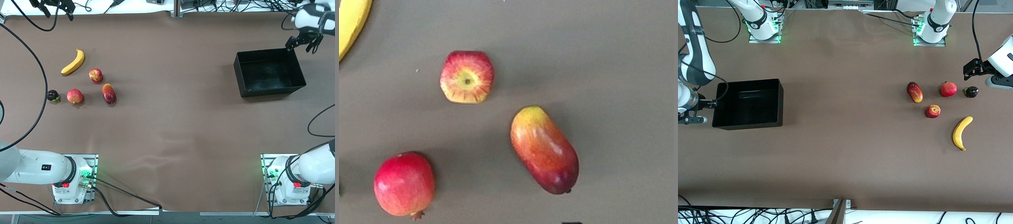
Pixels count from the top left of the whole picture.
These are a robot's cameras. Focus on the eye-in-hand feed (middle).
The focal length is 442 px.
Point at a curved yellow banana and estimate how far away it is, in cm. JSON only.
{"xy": [340, 10], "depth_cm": 53.5}
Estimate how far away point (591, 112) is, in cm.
58.1
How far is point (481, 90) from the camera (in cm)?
51.9
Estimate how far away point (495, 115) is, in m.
0.587
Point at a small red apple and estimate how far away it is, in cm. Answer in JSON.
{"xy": [467, 76], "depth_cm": 51.7}
